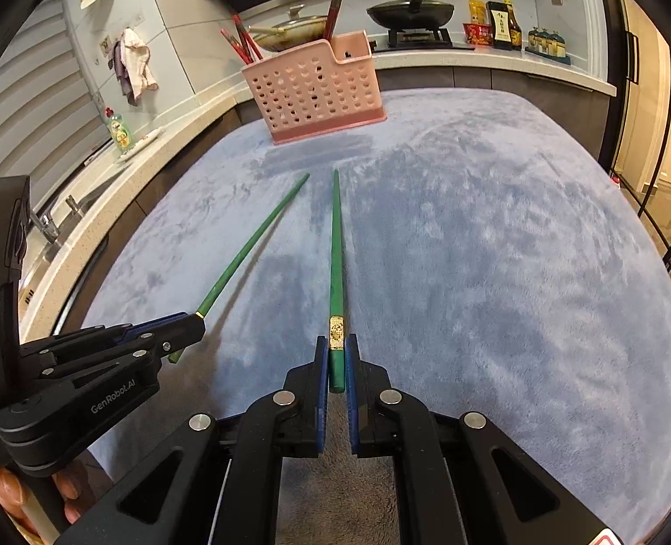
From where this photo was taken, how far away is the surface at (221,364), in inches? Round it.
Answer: 7 inches
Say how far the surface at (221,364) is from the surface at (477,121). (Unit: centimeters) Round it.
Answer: 41 centimeters
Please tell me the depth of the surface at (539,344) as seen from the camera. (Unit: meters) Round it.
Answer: 0.12 meters
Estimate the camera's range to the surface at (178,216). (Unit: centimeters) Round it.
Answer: 34 centimeters
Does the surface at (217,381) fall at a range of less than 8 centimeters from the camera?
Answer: No
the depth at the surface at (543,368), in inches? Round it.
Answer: 4 inches
